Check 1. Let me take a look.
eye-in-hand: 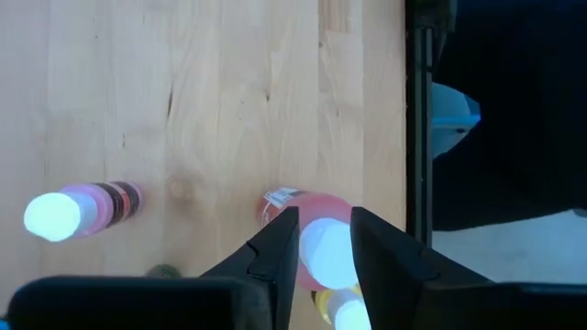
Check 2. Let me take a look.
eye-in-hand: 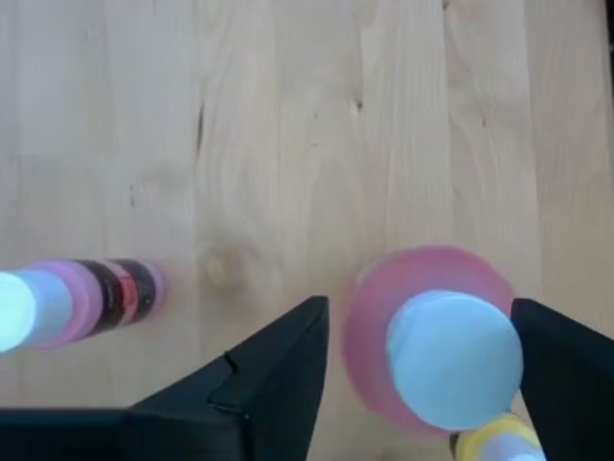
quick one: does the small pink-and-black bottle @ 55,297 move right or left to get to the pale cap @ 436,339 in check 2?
right
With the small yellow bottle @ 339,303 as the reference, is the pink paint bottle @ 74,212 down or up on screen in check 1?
up
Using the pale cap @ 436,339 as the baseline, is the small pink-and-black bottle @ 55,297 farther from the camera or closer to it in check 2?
farther
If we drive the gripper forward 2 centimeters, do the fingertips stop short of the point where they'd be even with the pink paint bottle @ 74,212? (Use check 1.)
yes
